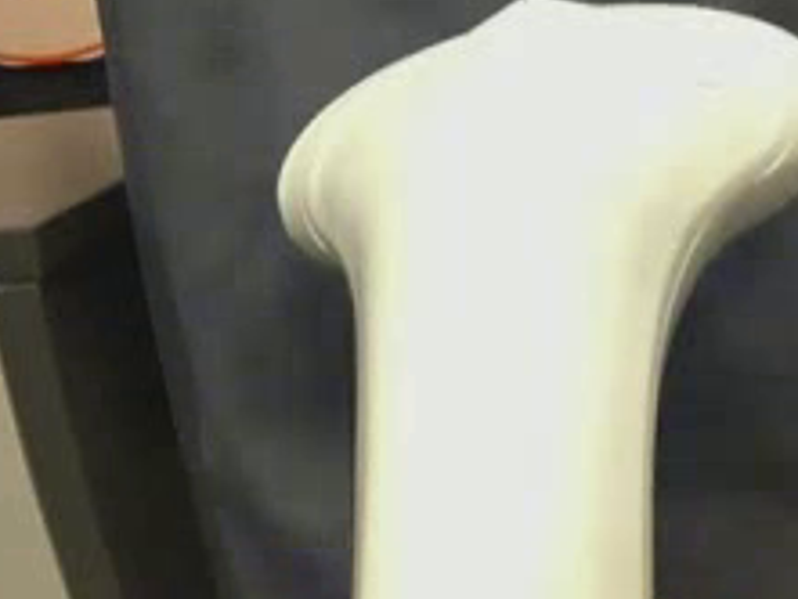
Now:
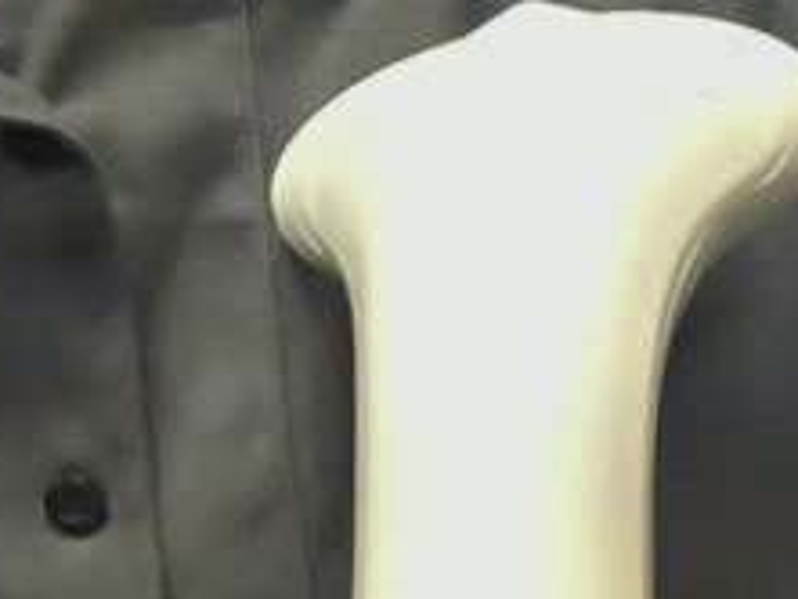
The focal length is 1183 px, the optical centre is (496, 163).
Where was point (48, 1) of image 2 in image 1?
out of view
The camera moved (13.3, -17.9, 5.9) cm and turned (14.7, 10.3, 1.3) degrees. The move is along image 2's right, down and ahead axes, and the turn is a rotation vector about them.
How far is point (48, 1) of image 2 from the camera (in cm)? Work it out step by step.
Match in image 1: out of view, so can't triangulate
Estimated depth ≈ 28.0 cm
